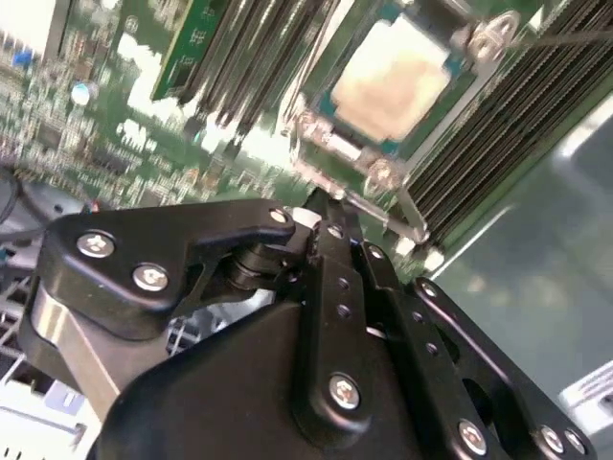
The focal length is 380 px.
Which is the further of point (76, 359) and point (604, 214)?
point (604, 214)

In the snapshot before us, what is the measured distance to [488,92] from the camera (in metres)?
0.18

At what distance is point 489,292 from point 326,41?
14.2cm

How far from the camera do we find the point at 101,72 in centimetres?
17.6

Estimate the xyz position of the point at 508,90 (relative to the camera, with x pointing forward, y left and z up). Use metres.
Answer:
(0.176, -0.095, 0.064)

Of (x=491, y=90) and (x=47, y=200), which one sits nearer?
(x=491, y=90)

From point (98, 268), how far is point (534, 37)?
0.628 feet

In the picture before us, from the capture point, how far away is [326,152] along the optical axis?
0.641ft

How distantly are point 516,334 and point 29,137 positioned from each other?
0.834ft

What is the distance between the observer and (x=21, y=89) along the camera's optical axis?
18.1cm

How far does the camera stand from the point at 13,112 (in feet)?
0.61

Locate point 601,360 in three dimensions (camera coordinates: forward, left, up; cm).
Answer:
(13.0, -10.3, -4.6)

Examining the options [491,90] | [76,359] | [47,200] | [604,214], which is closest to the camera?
[76,359]

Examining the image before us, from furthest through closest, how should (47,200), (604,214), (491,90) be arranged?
(47,200) → (491,90) → (604,214)

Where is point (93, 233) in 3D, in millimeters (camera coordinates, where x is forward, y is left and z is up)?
(72, 40, -1)

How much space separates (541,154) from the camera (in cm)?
19.3

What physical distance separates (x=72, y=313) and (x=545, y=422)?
10.0 centimetres

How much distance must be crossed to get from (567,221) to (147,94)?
7.99 inches

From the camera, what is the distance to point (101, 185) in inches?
8.22

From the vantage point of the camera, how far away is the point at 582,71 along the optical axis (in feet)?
0.56

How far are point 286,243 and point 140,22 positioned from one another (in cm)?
12.7

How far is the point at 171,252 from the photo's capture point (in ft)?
0.26

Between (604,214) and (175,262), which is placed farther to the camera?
(604,214)
